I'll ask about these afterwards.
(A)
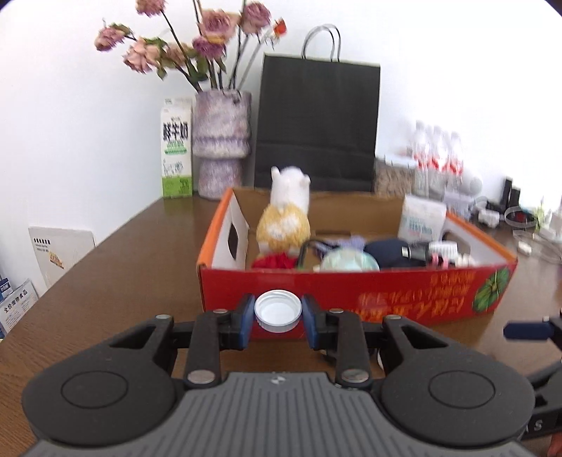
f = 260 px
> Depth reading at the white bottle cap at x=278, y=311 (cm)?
Looks like 13.2 cm.
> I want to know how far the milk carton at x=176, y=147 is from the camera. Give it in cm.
The depth is 53.5 cm.
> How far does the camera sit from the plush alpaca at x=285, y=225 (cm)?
That's 25.7 cm.
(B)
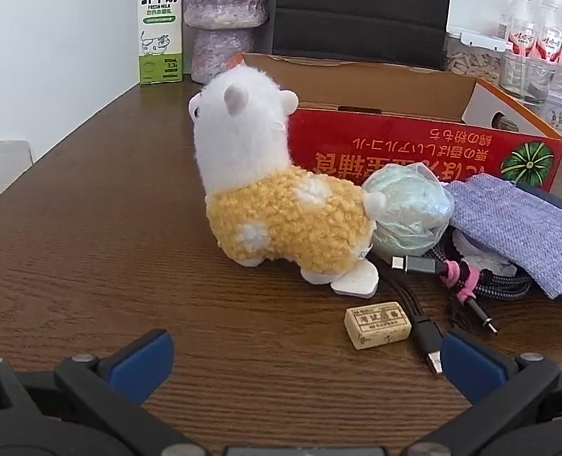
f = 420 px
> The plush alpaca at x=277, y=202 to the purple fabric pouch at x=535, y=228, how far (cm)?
16.5 cm or so.
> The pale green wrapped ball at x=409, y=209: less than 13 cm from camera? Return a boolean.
false
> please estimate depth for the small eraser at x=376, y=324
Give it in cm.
Roughly 21.2 cm from the viewpoint.
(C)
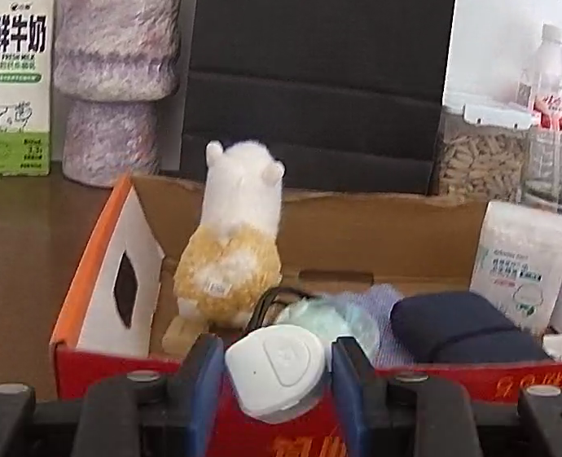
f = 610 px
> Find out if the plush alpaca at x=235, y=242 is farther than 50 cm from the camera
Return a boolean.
false
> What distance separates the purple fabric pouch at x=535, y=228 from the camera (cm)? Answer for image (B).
23.4 cm from the camera.
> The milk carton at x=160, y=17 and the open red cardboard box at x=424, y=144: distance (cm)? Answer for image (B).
My estimate is 47.6 cm.
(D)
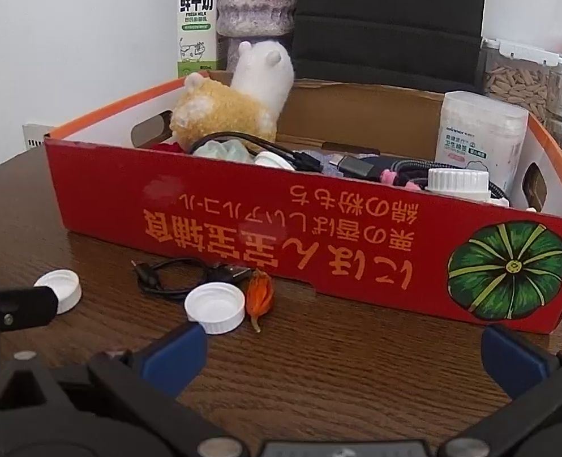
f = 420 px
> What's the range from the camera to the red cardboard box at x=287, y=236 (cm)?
Roughly 20.7 cm from the viewpoint.
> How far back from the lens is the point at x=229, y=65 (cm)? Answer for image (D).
Maybe 62.9 cm.
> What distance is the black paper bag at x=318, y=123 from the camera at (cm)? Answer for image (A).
Approximately 50.0 cm.
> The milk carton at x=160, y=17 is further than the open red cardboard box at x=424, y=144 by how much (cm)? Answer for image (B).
By about 25.3 cm.
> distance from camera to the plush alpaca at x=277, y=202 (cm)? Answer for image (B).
It's about 23.0 cm away.
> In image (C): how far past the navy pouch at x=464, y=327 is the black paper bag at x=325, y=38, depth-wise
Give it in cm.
The black paper bag at x=325, y=38 is 22.2 cm farther back.
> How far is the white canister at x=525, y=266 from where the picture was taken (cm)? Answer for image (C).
The camera is 38.7 cm from the white canister at x=525, y=266.
